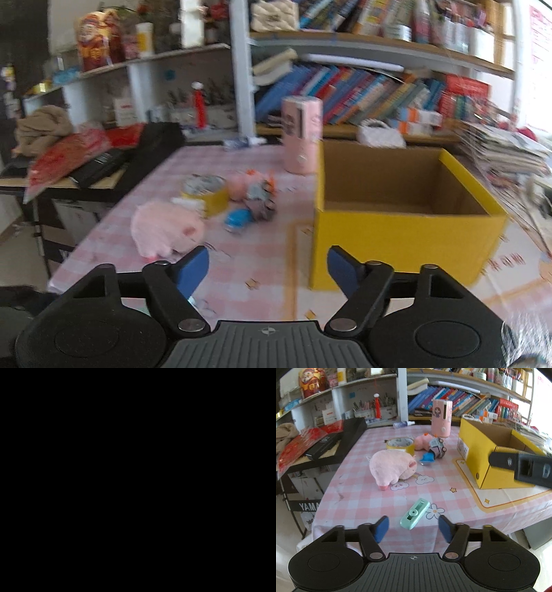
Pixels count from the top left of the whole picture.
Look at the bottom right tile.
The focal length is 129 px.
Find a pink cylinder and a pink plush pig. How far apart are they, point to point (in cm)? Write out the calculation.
Pink cylinder: pixel (441, 418), depth ~ 45.8 cm
Pink plush pig: pixel (393, 468), depth ~ 26.9 cm
Gap across the image ~ 28.4 cm
Depth gap = 45.8 - 26.9 = 18.9 cm
Distance = sqrt(gap across the image**2 + depth gap**2) = sqrt(28.4**2 + 18.9**2) = 34.1 cm
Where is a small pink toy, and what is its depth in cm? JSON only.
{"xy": [422, 441], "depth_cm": 40.2}
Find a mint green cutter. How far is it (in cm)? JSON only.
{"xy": [415, 513], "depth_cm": 22.3}
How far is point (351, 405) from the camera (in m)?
0.71
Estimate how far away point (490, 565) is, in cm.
4.7
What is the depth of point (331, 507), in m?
0.25
